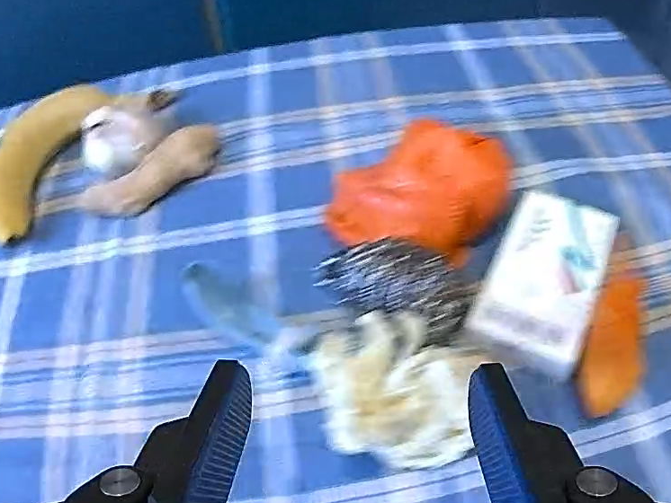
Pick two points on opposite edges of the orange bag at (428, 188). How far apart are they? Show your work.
True span ≈ 8.0 cm
Opposite edges: (344, 173), (506, 203)
Span in pixels = √((506 - 344)² + (203 - 173)²) = 165 px
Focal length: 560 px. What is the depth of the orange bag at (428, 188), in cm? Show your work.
Depth = focal length · true span / span in pixels = 560 · 8.0 / 165 = 27.2 cm
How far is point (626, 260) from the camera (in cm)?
26.6
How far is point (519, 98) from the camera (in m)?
0.357
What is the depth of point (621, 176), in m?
0.302
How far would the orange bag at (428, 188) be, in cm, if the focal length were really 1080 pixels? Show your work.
Depth = focal length · true span / span in pixels = 1080 · 8.0 / 165 = 52.4 cm
